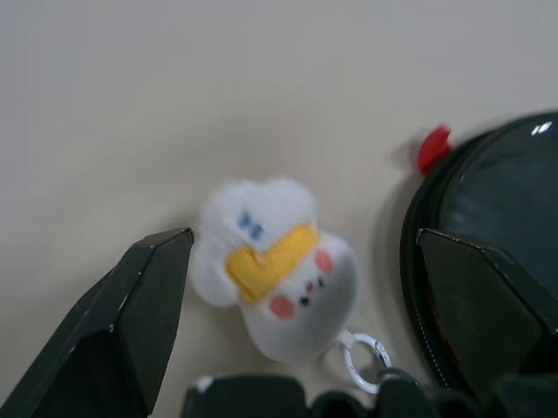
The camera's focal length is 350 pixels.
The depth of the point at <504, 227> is 6 inches.
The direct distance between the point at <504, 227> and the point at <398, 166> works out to 2 inches.
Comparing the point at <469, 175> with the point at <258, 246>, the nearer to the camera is the point at <258, 246>.
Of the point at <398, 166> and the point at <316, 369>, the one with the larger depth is the point at <398, 166>.
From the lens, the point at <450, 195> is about 6 inches away.
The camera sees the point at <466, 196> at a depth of 6 inches.
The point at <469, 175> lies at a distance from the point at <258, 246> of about 4 inches.
